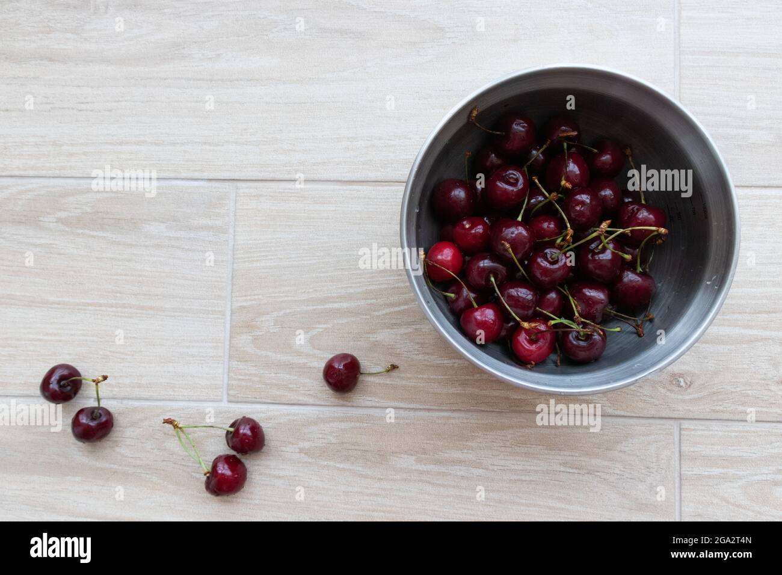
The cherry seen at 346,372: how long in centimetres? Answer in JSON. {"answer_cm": 5.2}
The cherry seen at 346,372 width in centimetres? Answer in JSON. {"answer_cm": 2.5}
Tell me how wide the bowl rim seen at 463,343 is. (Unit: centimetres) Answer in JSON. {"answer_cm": 20.1}
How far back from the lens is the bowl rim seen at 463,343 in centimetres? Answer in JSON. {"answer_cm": 52.9}
